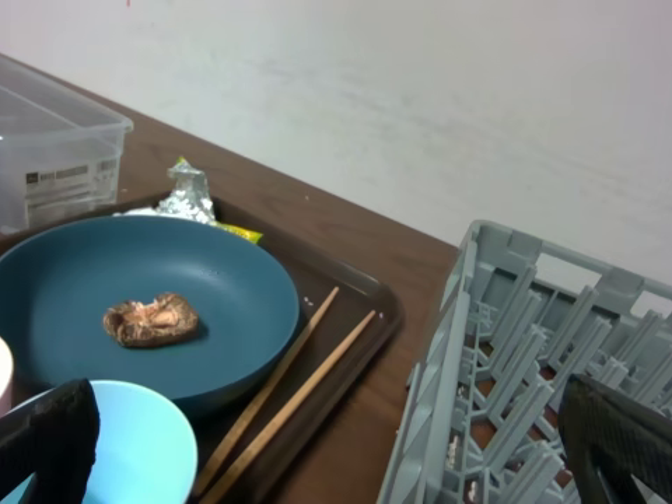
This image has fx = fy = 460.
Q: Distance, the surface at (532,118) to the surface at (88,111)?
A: about 48.8cm
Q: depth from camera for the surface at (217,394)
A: about 24.9cm
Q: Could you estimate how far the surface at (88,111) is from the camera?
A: about 45.8cm
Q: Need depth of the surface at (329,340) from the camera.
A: about 38.3cm
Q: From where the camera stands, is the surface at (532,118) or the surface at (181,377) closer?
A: the surface at (181,377)
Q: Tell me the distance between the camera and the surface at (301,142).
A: about 66.5cm
